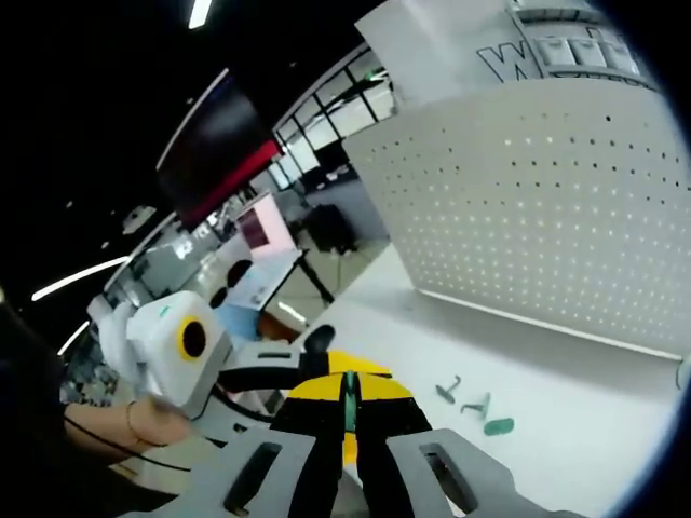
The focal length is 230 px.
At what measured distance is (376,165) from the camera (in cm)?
34.9

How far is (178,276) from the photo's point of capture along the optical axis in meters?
4.411

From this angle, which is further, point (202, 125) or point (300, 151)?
point (300, 151)

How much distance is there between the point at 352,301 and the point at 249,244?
578mm

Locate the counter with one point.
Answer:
(563, 378)

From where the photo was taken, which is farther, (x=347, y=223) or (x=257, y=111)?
(x=347, y=223)

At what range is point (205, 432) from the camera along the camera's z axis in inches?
3.74

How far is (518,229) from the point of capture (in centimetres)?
23.6

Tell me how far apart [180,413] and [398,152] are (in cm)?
37.6

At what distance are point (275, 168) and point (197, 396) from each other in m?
5.669

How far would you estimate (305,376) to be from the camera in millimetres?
148

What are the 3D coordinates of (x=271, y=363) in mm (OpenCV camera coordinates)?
(-58, 71, 152)

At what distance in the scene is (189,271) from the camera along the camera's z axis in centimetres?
457.1

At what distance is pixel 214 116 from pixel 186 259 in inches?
211.55

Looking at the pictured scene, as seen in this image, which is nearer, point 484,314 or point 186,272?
point 484,314

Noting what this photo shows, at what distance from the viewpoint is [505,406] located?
232 mm

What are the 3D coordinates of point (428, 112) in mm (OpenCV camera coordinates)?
(95, -187, 219)

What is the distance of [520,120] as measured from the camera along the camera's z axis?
145 millimetres
